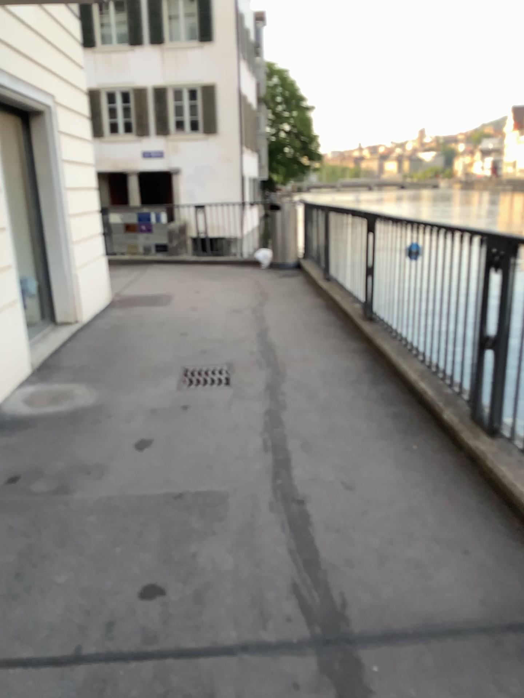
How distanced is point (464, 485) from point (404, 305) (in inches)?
74.6

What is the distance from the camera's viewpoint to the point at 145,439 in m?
3.33

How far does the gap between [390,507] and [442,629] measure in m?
0.72

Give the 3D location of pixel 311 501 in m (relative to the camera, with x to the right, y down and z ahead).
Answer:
(0.22, 0.70, 2.60)

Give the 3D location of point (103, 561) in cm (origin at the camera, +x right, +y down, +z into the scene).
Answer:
(-62, 83, 223)

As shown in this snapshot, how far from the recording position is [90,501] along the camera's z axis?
2.66 metres

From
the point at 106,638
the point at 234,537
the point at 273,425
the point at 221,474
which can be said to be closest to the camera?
the point at 106,638

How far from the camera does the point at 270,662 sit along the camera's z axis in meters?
1.74

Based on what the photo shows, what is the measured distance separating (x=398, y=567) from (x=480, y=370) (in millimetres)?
1293

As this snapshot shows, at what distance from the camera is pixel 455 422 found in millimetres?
3092

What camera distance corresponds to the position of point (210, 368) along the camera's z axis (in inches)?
182

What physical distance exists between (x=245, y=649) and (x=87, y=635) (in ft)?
1.70

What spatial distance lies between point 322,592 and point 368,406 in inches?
70.5

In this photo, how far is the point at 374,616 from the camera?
1.91 m

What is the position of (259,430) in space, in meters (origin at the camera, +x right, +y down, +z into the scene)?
(-0.02, 0.49, 3.38)

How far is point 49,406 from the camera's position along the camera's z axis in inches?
152

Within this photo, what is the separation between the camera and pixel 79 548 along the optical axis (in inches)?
91.1

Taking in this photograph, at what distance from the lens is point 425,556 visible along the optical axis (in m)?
2.20

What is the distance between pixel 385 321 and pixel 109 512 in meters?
3.04

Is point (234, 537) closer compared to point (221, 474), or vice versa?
point (234, 537)

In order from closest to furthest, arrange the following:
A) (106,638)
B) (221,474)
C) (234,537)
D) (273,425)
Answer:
(106,638)
(234,537)
(221,474)
(273,425)
